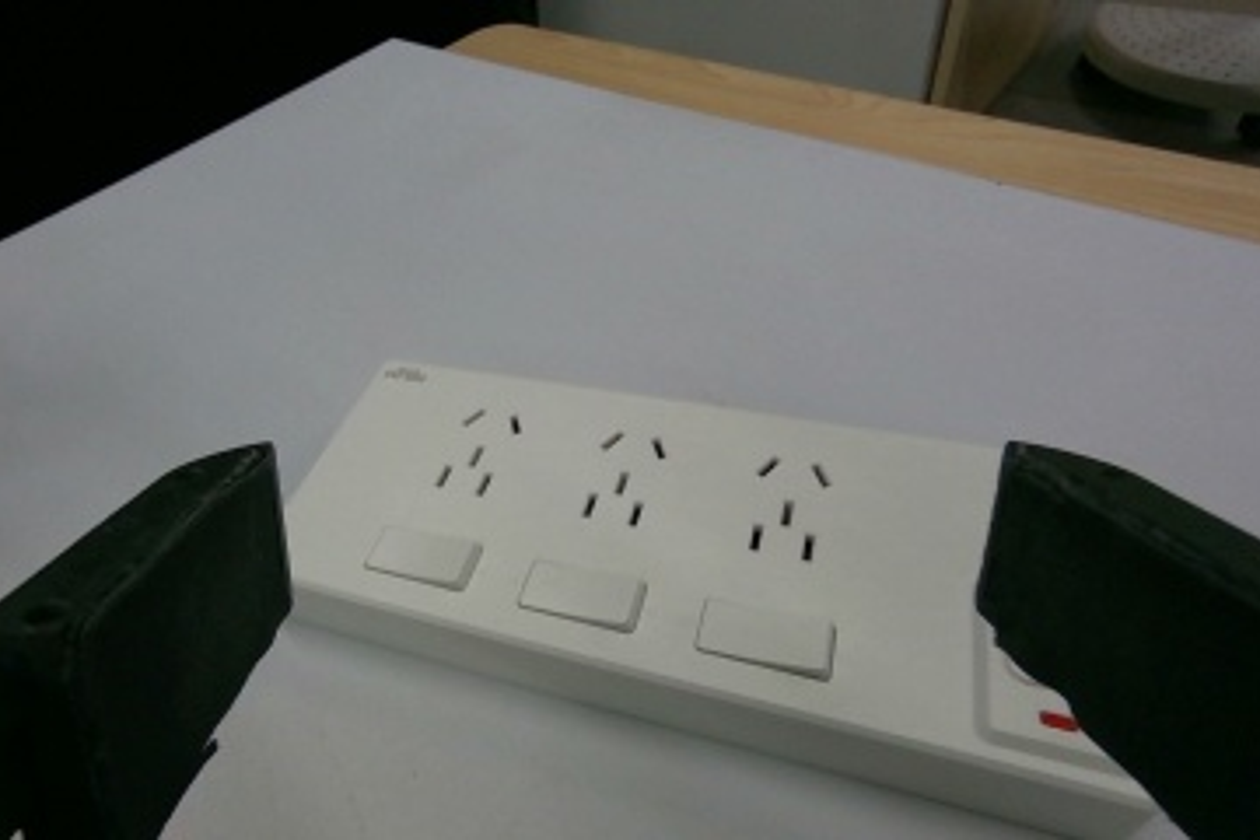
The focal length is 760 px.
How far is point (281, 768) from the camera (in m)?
0.191
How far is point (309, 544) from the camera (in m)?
0.207
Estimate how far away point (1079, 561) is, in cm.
7.9
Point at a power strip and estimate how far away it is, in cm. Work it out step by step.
Location: (694, 565)
Edge pixels: (701, 733), (788, 420)
Span in the image = sqrt((788 - 701)^2 + (733 - 420)^2) = 325 px
Real span ≈ 8.7 cm
Depth = focal length * real span / span in the image = 760 * 8.7 / 325 = 20.3 cm
